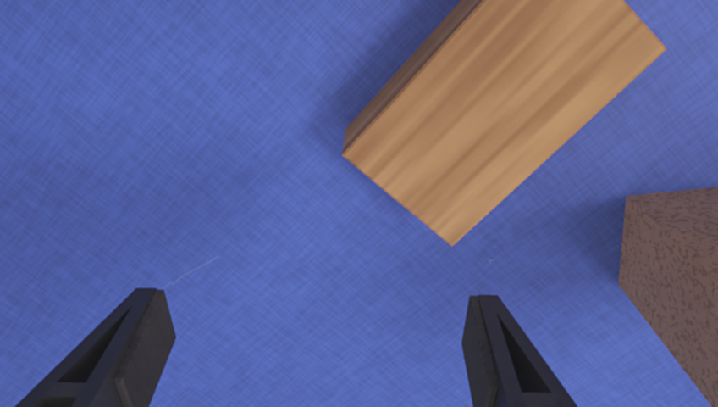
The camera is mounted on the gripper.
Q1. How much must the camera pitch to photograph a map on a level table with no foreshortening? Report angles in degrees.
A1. ~24 degrees

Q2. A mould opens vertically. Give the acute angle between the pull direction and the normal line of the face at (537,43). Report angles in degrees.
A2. ~0 degrees

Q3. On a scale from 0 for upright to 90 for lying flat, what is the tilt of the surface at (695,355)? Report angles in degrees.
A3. ~0 degrees

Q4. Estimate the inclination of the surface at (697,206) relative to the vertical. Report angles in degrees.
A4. ~0 degrees

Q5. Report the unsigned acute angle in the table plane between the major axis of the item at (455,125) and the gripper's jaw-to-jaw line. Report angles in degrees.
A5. ~50 degrees

